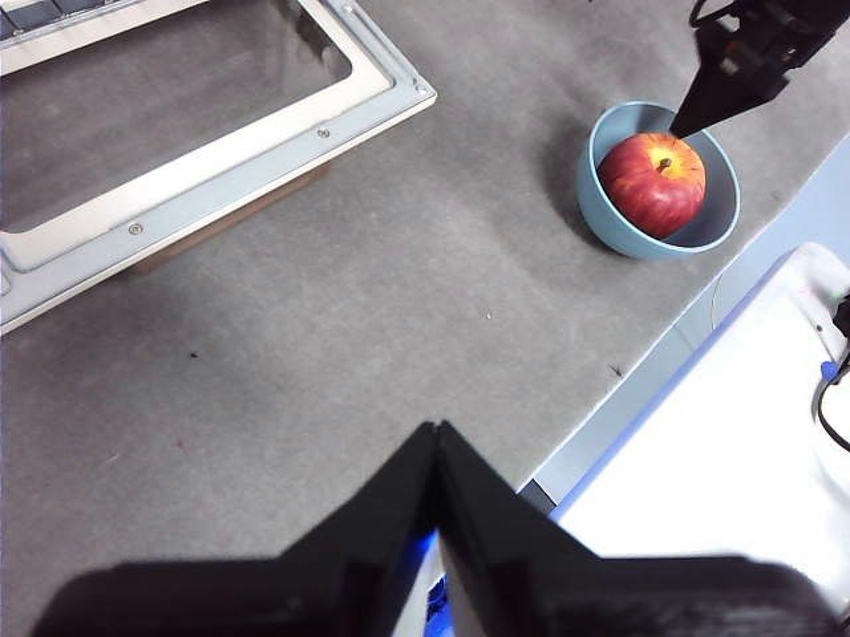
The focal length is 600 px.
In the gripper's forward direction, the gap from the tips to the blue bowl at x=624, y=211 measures 31.0 cm.
